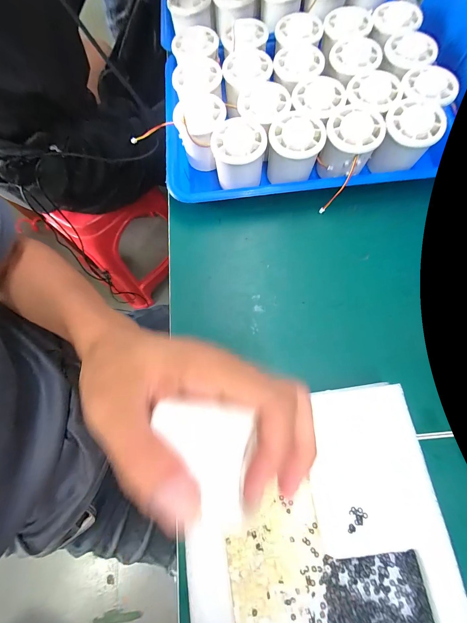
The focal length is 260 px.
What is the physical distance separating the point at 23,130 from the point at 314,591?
0.660 m

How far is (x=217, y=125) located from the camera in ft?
0.897

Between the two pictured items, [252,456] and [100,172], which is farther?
[100,172]

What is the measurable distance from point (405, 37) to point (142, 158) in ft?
1.342

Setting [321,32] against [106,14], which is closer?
[321,32]

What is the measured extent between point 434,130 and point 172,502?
0.375 m

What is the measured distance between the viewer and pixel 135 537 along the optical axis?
37.7 centimetres

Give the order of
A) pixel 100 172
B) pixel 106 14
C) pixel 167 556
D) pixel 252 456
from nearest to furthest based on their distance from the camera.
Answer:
1. pixel 252 456
2. pixel 167 556
3. pixel 100 172
4. pixel 106 14

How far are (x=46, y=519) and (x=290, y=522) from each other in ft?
1.033

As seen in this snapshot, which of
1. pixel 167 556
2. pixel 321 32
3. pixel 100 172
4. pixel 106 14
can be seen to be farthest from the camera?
pixel 106 14

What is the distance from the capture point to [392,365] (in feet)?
0.857

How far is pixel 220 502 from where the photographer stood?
0.120m

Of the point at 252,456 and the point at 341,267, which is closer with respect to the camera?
the point at 252,456

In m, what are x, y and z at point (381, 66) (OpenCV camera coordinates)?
(0.165, -0.274, 0.292)

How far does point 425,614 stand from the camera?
185 mm

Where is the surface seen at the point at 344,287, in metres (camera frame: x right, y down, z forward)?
(0.122, -0.027, 0.288)

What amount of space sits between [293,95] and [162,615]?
1.270 meters

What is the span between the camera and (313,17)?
0.318m

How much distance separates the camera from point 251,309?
27.6cm

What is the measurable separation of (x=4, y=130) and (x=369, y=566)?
0.684 m

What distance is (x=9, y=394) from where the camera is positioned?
25.0 cm

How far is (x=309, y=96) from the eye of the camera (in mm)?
280

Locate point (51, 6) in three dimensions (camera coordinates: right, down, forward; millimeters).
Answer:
(-204, -341, 291)
